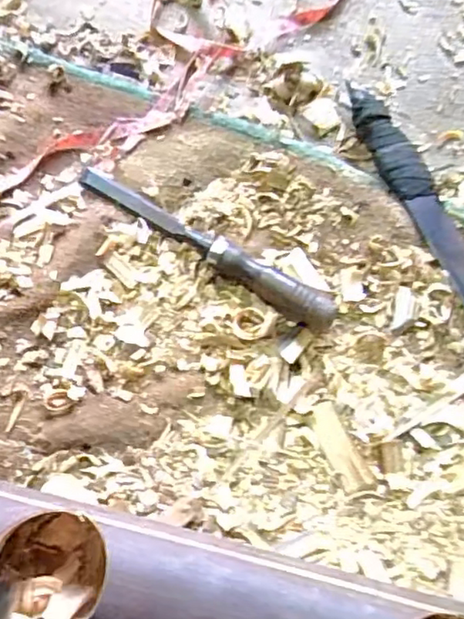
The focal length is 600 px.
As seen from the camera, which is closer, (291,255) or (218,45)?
(291,255)

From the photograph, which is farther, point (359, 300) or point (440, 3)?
point (440, 3)

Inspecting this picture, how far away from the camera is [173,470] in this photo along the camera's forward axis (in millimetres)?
440

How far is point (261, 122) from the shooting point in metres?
0.526

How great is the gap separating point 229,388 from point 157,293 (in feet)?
0.316

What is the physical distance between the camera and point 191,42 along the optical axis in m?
0.553

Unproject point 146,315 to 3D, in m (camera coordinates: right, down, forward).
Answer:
(-0.068, 0.005, 0.473)

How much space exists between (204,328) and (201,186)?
4.82 inches

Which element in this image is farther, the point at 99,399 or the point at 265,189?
the point at 265,189

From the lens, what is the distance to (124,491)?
43.4 centimetres

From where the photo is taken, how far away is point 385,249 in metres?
0.485

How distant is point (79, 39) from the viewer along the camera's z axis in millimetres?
553

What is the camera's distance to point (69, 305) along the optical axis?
0.473 metres

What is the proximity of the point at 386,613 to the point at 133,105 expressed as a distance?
1.423ft

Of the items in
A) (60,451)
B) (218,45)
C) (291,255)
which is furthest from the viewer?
(218,45)

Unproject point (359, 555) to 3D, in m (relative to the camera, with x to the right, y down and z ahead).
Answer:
(0.090, 0.174, 0.424)

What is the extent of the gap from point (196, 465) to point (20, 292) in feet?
0.646

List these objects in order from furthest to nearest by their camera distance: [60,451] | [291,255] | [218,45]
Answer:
[218,45], [291,255], [60,451]

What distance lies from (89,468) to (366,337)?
0.234m

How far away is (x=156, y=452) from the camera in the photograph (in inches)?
17.50

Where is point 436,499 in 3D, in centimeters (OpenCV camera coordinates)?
(14.6, 13.6, 43.4)

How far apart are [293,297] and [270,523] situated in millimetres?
167

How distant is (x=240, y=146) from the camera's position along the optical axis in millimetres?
516
